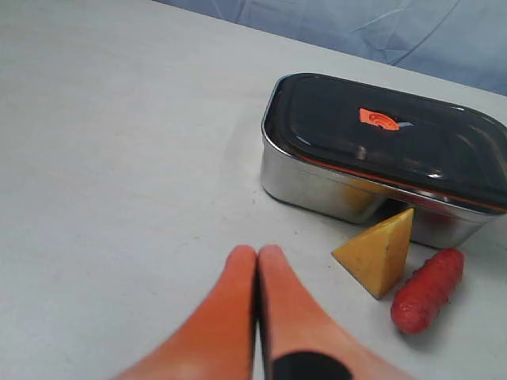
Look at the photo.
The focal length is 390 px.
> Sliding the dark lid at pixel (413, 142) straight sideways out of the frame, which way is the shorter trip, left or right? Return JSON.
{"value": "right"}
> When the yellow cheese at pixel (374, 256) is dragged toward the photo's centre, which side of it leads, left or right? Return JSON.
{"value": "left"}
